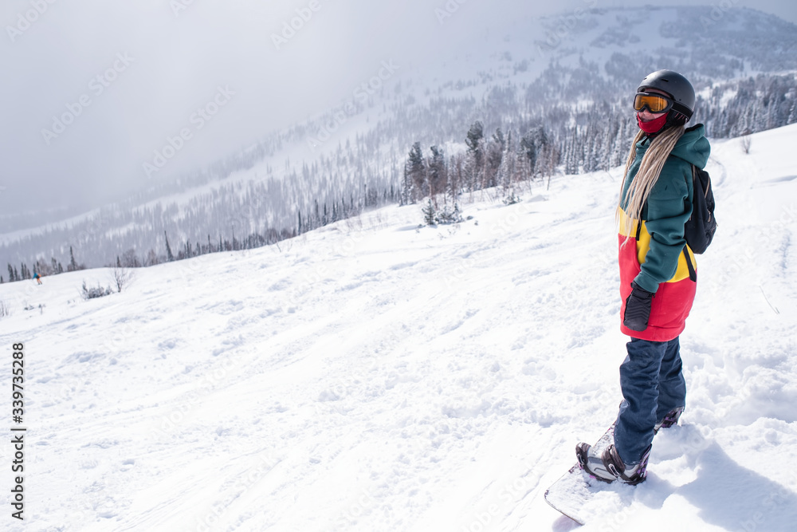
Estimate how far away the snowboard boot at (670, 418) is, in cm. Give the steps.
Endpoints: (655, 434), (682, 406)
Actual span ≈ 28.0 cm
Apparent span = √((682 − 655)² + (434 − 406)²) = 39 px
Focal length ≈ 370 px
Distance from the camera = focal length × actual span / apparent span = 370 × 28.0 / 39 = 265.6 cm
